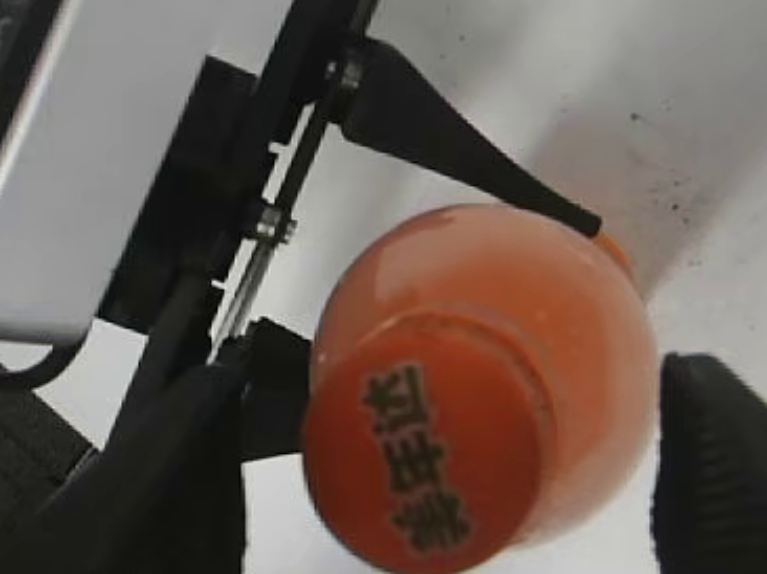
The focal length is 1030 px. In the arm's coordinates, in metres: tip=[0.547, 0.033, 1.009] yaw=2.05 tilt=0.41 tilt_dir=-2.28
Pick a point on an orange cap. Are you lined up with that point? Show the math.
Orange cap: at (426, 430)
Going straight down, the gripper lands at: (451, 441)
Error right in the image ~ -0.003 m
Error up in the image ~ 0.001 m
Image right, in the arm's axes = (cos(yaw), sin(yaw)) = (cos(2.05), sin(2.05)) = (-0.461, 0.887)
Image up, in the arm's axes = (-sin(yaw), cos(yaw)) = (-0.887, -0.461)
Move = error right * image right + error up * image up = -0.003 * (-0.461, 0.887) + 0.001 * (-0.887, -0.461) = (0.000, -0.003) m
Target = tip + move = (0.547, 0.033) + (0.000, -0.003) = (0.547, 0.030) m
Distance to move = sqrt(0.000**2 + (-0.003)**2) = 0.003 m
Lined up (within 0.02 m)? 0.003 < 0.02, so yes
